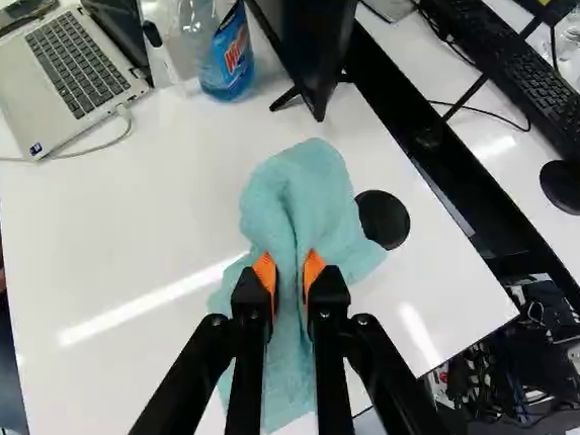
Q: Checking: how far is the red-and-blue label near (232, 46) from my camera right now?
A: Roughly 338 millimetres from the viewpoint.
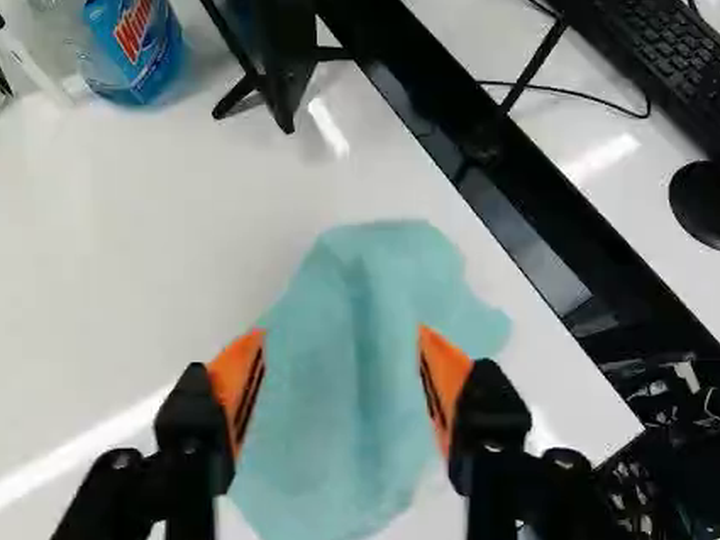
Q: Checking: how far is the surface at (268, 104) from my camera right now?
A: Roughly 318 millimetres from the viewpoint.
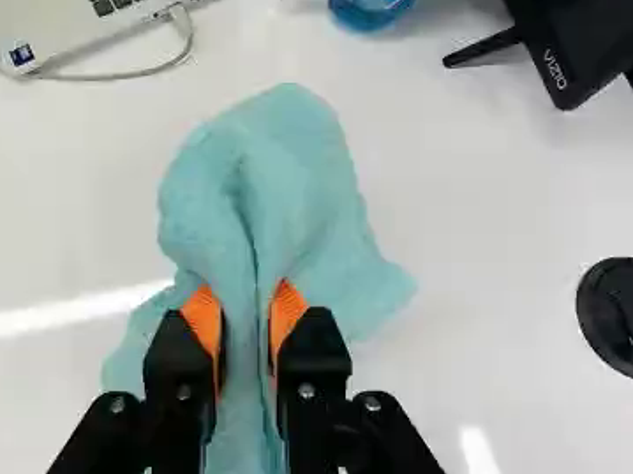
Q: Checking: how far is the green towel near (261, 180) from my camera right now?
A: Roughly 156 millimetres from the viewpoint.
